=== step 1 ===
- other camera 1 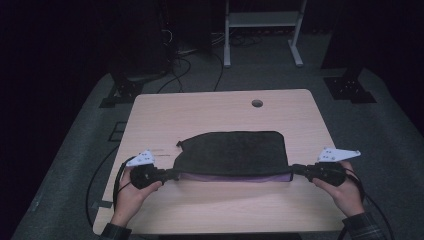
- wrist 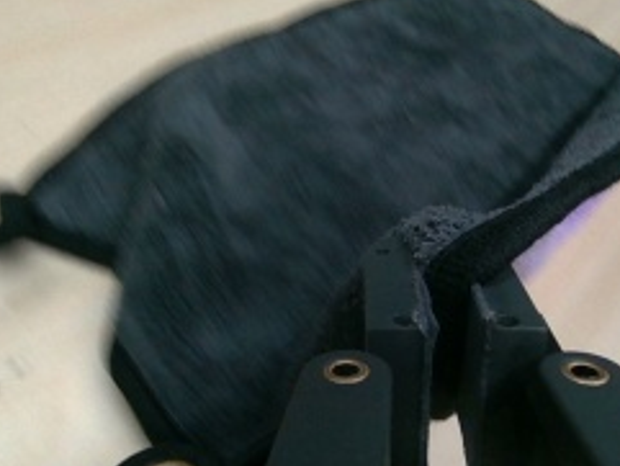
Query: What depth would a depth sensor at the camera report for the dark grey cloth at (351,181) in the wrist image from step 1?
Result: approx. 9.9 in
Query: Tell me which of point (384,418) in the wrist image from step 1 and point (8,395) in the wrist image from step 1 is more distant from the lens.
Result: point (8,395) in the wrist image from step 1
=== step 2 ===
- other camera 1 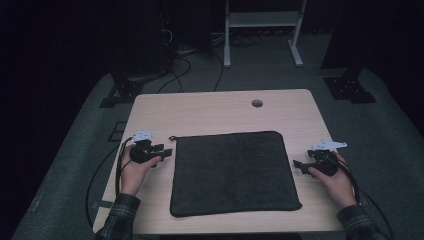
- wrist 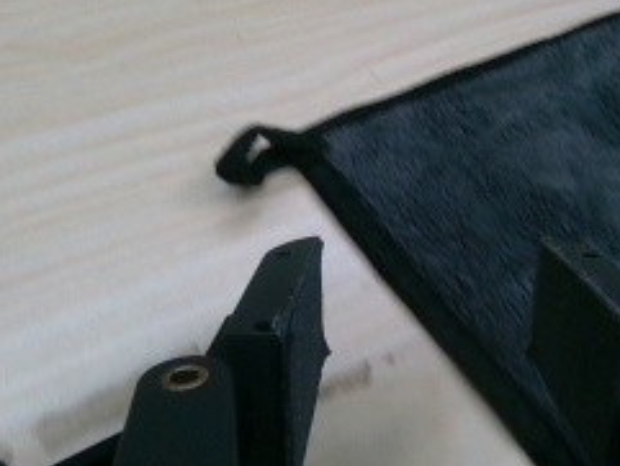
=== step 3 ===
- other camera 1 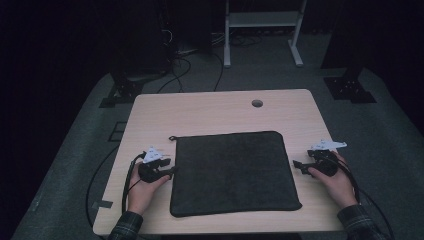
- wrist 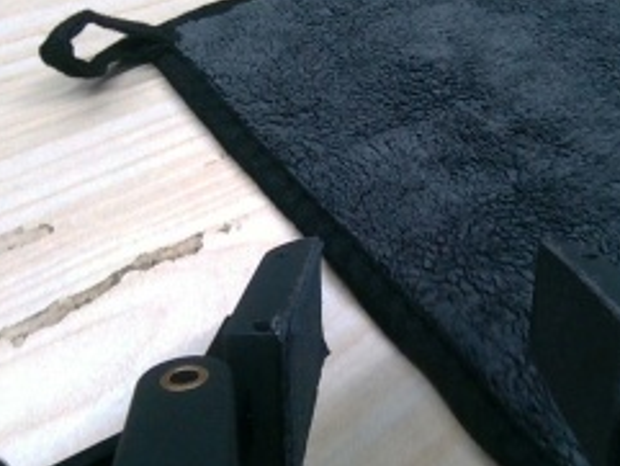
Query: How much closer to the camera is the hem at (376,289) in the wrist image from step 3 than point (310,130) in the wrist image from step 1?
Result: 5.5 in
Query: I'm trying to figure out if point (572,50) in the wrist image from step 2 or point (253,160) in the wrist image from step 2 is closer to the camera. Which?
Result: point (253,160) in the wrist image from step 2
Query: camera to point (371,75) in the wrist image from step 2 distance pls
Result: approx. 8.4 in
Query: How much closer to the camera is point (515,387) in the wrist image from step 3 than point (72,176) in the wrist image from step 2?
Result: 2.2 in
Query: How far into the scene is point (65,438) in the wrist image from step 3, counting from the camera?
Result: approx. 4.6 in
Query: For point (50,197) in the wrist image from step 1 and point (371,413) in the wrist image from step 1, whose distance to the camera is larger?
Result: point (50,197) in the wrist image from step 1
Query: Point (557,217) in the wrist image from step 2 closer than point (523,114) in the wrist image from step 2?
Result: yes
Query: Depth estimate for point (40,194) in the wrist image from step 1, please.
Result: approx. 8.9 in
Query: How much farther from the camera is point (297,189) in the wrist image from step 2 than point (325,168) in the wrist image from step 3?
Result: 0.9 in
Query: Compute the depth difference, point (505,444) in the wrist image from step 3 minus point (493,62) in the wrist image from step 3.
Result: approx. -2.5 in
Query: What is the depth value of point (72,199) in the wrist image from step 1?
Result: approx. 8.9 in
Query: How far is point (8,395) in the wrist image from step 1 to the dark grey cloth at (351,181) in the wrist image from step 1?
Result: approx. 5.9 in
